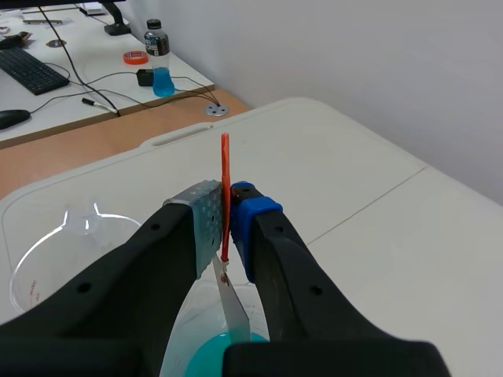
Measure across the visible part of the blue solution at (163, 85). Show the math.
True span ≈ 8.4 cm
Edges: (160, 68), (165, 95)
Span in the image = √((165 − 160)² + (95 − 68)²) = 27 px
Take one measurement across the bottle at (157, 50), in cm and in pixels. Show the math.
True span ≈ 21.9 cm
Edges: (154, 18), (163, 96)
Span in the image = √((163 − 154)² + (96 − 18)²) = 79 px
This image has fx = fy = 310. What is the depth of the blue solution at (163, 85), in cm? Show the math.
Distance from the camera = focal length × true span ÷ span in the image = 310 × 8.4 ÷ 27 = 96.4 cm
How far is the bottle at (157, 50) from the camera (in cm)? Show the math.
Distance from the camera = focal length × true span ÷ span in the image = 310 × 21.9 ÷ 79 = 85.9 cm
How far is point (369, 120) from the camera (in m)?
0.661
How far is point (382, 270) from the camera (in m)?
0.336
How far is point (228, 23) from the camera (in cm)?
90.1
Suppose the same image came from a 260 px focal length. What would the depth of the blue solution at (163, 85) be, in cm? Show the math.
Distance from the camera = focal length × true span ÷ span in the image = 260 × 8.4 ÷ 27 = 80.9 cm
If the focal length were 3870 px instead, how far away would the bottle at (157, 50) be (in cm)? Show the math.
Distance from the camera = focal length × true span ÷ span in the image = 3870 × 21.9 ÷ 79 = 1072.8 cm
